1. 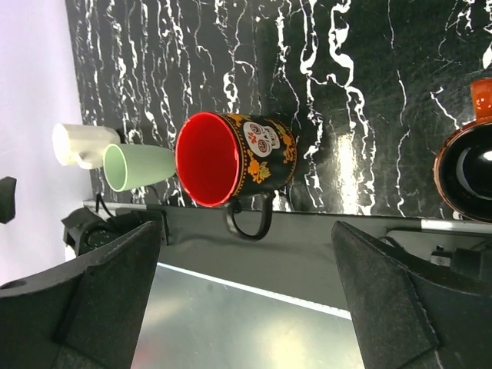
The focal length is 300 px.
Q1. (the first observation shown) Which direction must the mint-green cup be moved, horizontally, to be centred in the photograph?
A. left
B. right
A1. B. right

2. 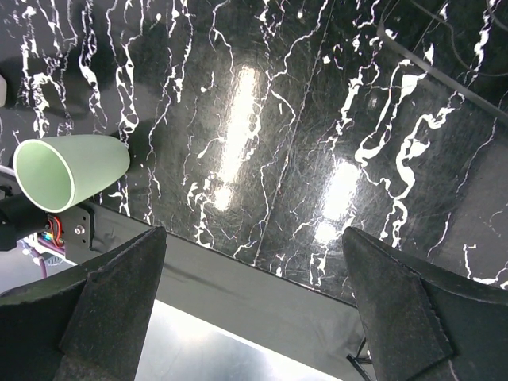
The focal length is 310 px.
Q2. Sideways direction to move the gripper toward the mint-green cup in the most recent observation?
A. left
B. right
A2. A. left

